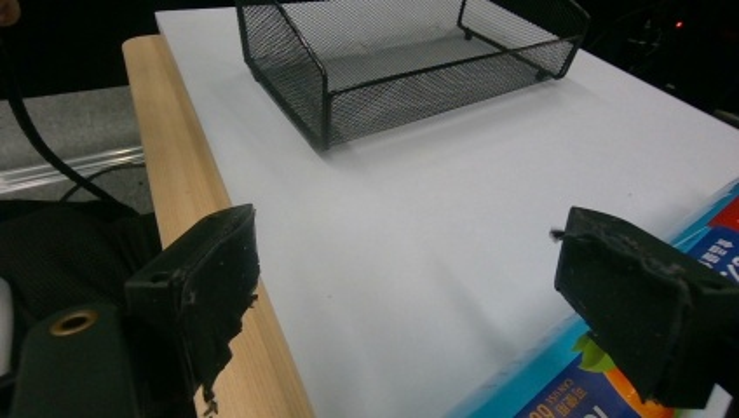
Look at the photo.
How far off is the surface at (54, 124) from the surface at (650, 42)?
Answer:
roughly 2.341 meters
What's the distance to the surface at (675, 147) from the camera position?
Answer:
About 0.366 meters.
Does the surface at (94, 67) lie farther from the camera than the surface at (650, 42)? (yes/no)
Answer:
no
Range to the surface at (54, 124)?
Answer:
It's roughly 1.246 meters from the lens.
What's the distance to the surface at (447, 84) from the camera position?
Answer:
About 0.332 meters from the camera.
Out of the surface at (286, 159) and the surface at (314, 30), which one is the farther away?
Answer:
The surface at (314, 30).
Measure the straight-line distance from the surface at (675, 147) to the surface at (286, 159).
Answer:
Just about 0.370 meters.
